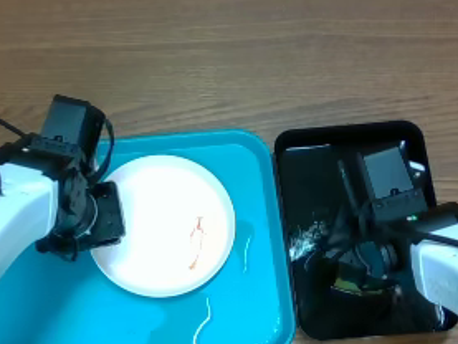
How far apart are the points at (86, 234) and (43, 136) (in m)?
0.134
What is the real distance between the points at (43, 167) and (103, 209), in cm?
19.4
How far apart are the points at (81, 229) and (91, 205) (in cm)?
2.7
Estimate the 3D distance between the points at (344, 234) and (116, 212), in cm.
25.3
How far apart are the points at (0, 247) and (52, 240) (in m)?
0.285
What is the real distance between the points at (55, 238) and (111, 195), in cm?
7.9
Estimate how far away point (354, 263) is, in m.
0.833
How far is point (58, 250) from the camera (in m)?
0.836
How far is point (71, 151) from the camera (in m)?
0.730
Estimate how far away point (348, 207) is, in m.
0.835
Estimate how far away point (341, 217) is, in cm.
83.5
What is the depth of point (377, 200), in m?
0.709
